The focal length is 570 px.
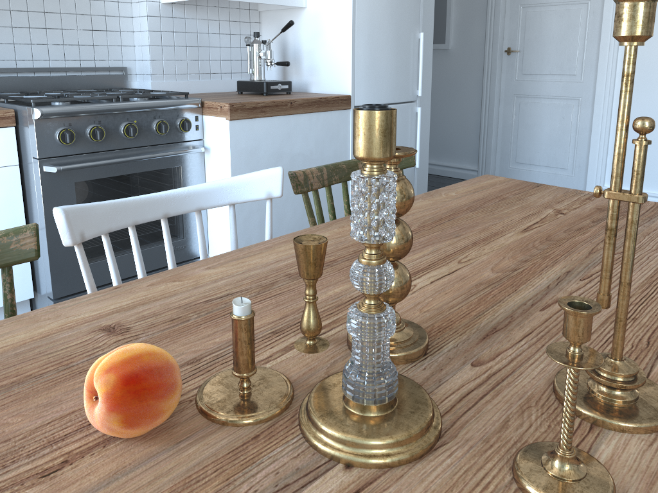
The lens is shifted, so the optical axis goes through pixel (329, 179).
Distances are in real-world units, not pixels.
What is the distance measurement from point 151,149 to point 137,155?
7 centimetres

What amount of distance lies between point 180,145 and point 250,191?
1.38 metres

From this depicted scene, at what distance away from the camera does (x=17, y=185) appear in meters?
2.11

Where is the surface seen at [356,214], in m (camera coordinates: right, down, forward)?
(0.02, 0.03, 0.50)

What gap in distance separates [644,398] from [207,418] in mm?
439

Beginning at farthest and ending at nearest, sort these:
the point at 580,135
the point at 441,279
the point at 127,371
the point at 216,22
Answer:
1. the point at 580,135
2. the point at 216,22
3. the point at 441,279
4. the point at 127,371

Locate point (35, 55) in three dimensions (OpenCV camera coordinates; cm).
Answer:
(-133, -56, 256)

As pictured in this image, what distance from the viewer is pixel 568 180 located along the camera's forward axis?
453cm

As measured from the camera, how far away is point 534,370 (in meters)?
0.64

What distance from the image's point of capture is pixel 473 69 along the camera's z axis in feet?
16.0

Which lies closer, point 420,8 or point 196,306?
point 196,306

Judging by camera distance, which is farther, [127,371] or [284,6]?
[284,6]

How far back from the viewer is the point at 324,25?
2.97m

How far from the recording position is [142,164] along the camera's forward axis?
2313mm

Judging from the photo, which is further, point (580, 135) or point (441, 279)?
point (580, 135)

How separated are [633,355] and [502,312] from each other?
0.17m

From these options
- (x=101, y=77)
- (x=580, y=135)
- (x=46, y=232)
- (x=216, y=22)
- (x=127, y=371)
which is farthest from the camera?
(x=580, y=135)

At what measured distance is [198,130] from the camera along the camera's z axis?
8.16ft

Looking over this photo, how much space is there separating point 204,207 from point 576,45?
13.2 ft

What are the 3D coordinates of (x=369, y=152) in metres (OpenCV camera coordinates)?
(0.03, -0.02, 0.48)

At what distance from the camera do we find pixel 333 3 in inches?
114

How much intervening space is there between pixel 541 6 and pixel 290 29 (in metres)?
2.37

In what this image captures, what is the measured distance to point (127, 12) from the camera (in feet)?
9.36
